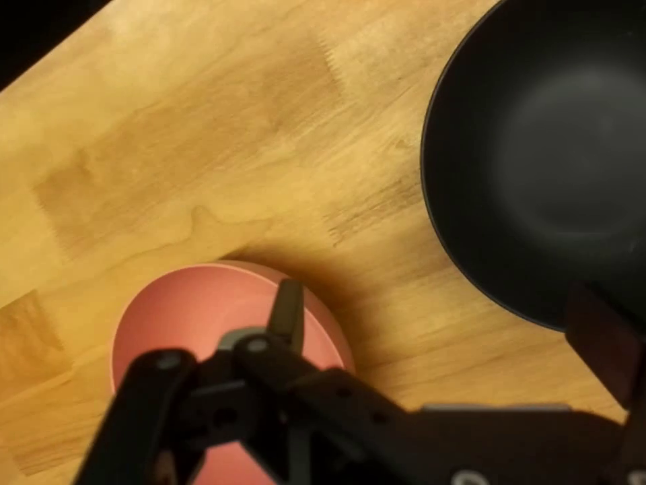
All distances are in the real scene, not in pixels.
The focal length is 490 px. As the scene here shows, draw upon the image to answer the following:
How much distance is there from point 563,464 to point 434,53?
0.27 meters

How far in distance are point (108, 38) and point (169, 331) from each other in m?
0.22

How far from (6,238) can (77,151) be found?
118 millimetres

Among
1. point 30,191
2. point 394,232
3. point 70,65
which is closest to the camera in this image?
point 394,232

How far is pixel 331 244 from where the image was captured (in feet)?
1.12

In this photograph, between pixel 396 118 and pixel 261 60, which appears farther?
pixel 261 60

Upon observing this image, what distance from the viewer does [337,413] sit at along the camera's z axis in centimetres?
8.6

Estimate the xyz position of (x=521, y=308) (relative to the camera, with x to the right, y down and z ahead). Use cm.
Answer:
(10.1, 3.4, 24.7)

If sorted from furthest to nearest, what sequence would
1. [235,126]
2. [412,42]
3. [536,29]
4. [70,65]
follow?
[70,65] > [235,126] > [412,42] > [536,29]

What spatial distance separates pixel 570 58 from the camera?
268 millimetres

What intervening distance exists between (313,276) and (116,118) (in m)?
0.19

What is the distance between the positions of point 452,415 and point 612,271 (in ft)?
0.74

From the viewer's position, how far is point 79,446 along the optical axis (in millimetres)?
469

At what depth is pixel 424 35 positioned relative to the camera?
11.70 inches

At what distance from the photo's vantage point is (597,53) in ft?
0.86

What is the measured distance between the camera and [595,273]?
277mm

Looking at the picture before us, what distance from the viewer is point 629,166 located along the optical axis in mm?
272

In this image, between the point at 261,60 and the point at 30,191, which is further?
the point at 30,191

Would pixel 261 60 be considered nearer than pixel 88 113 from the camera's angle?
Yes

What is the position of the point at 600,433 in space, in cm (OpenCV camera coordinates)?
(5.1, 3.5, 8.8)

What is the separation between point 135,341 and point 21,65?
0.69m

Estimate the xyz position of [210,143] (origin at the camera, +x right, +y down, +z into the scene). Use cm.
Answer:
(-8.1, -7.1, 35.9)

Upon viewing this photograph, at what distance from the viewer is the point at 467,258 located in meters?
0.26
